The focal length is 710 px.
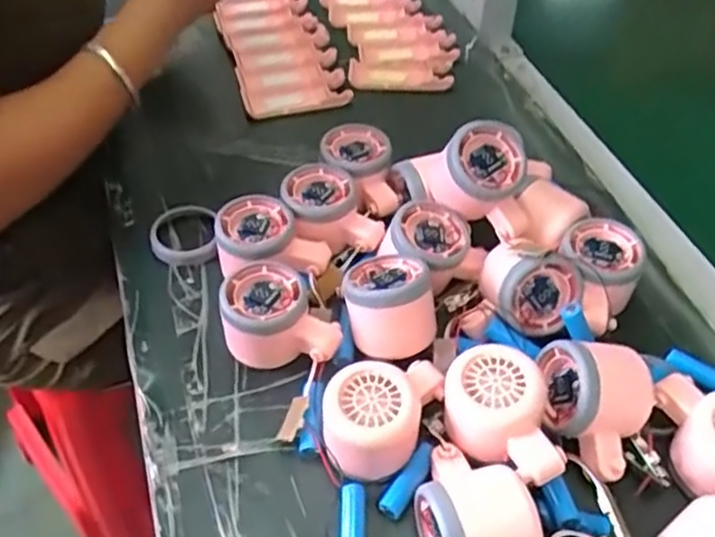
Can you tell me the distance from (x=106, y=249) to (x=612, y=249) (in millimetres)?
470

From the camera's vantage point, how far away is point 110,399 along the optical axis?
38.08 inches

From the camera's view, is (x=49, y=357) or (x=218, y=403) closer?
(x=218, y=403)

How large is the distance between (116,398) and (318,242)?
562 millimetres

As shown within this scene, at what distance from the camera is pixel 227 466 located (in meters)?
0.446

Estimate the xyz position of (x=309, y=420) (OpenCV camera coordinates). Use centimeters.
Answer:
(-3.0, 9.6, 45.0)

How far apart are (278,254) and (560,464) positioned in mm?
235

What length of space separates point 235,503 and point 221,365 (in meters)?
0.098

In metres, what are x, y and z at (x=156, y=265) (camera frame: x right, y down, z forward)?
(-0.155, -0.002, 0.551)

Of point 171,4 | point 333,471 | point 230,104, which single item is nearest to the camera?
point 333,471

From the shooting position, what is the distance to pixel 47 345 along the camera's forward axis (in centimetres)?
70.5

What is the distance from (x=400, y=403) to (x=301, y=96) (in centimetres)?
36.8

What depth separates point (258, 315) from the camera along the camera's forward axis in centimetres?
46.6

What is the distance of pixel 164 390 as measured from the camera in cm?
47.8

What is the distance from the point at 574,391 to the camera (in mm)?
428

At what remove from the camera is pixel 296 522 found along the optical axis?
420mm

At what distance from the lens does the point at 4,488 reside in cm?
119.1

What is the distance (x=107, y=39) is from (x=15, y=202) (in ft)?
0.461

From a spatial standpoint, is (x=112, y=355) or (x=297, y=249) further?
(x=112, y=355)

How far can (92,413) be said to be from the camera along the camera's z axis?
3.219 feet

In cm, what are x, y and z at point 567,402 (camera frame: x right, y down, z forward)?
(13.0, 8.3, 44.2)

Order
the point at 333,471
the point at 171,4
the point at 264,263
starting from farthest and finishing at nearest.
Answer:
the point at 171,4 > the point at 264,263 > the point at 333,471

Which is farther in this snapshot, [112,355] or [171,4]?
[112,355]
